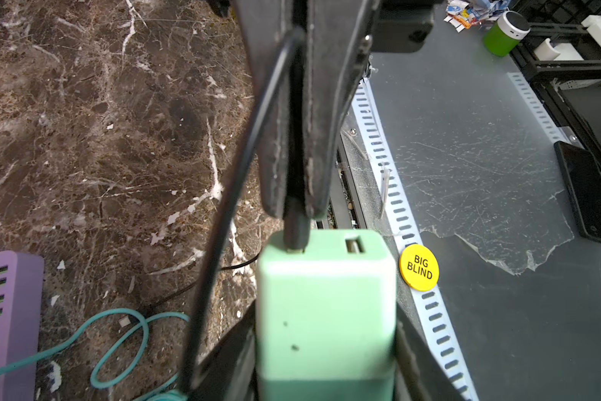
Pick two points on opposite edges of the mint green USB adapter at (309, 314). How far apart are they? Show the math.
True size: about 3.8 cm
Opposite edges: (256, 314), (395, 314)
Size in pixels = 395 - 256 = 139 px
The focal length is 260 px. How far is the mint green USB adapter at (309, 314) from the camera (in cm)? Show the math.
Depth = focal length * true size / size in pixels = 260 * 3.8 / 139 = 7.1 cm
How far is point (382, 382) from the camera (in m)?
0.073
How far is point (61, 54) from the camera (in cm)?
34.3
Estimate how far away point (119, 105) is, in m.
0.329
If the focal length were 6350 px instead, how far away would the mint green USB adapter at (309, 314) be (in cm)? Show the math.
Depth = focal length * true size / size in pixels = 6350 * 3.8 / 139 = 173.6 cm
